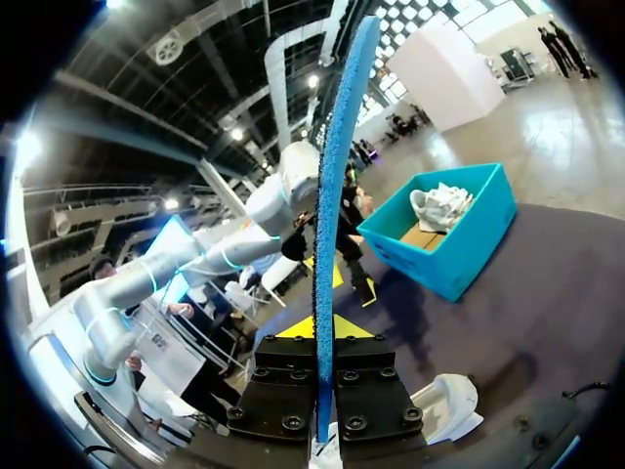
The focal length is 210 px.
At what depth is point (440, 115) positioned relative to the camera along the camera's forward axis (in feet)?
14.389

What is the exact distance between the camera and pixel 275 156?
7.369 metres

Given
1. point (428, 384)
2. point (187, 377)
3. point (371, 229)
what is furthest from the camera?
point (187, 377)

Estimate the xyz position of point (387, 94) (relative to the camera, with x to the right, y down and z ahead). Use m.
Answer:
(2.163, -5.179, 5.727)

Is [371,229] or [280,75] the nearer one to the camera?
[371,229]

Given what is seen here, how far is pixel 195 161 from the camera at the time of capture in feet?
17.024

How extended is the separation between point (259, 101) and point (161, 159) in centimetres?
358.9

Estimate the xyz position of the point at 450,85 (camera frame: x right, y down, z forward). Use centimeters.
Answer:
(312.1, -388.2, 333.1)

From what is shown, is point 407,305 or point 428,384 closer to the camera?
point 428,384

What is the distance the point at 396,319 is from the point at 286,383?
41.9 cm

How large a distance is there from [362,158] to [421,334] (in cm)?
711.8

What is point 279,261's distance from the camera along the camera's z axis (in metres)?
1.838

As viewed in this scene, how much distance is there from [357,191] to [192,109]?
521.9cm

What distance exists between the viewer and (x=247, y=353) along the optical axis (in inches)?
96.24

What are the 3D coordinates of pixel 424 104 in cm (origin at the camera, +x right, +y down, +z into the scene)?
(287.3, -399.0, 455.2)

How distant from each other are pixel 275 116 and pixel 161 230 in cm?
624.0

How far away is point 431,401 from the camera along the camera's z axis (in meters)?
0.179

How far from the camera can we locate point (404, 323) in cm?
39.3

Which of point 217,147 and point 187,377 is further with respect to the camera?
point 217,147

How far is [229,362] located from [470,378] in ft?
10.266

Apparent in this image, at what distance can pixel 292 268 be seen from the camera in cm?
186.2

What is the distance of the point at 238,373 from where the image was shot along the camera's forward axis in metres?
2.092

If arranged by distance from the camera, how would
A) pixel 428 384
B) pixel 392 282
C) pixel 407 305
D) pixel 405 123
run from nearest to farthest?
pixel 428 384 → pixel 407 305 → pixel 392 282 → pixel 405 123
